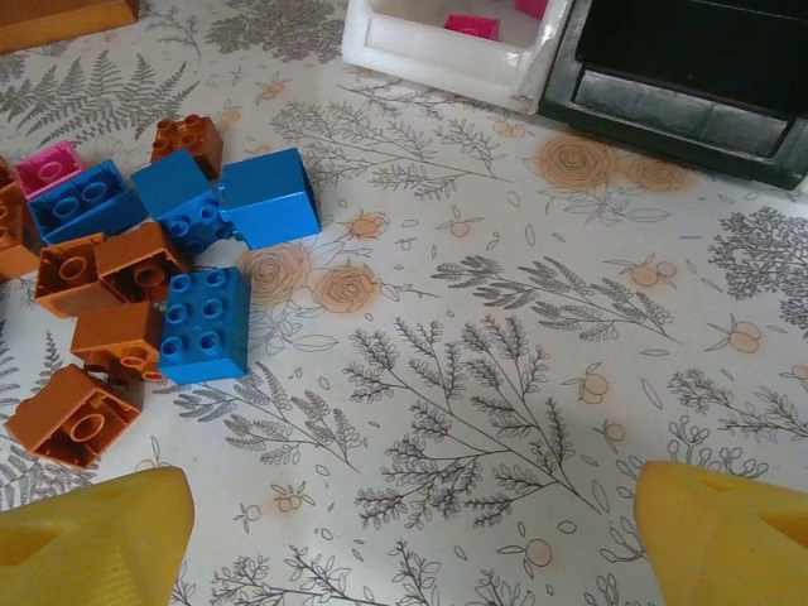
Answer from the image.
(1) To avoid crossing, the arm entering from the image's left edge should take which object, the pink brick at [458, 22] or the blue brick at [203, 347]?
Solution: the blue brick
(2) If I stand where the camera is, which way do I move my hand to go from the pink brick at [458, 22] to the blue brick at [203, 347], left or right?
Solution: left
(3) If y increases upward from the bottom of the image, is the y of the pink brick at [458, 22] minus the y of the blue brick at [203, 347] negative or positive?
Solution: positive
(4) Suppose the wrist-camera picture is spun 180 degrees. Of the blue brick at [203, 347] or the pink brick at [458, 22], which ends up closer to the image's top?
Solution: the blue brick
